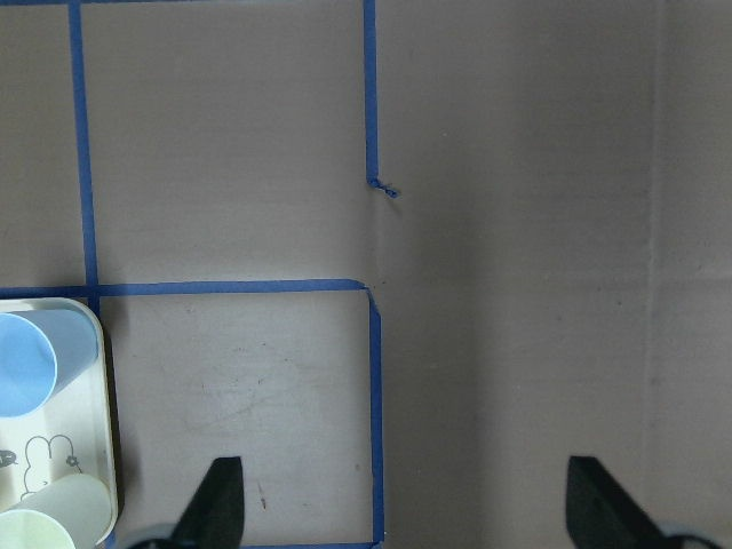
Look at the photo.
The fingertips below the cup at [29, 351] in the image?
yes
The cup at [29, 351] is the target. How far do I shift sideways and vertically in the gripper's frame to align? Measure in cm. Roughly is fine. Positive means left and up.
[30, -4]
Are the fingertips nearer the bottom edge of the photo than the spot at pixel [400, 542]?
no
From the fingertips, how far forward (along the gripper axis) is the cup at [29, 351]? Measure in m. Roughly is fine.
0.28
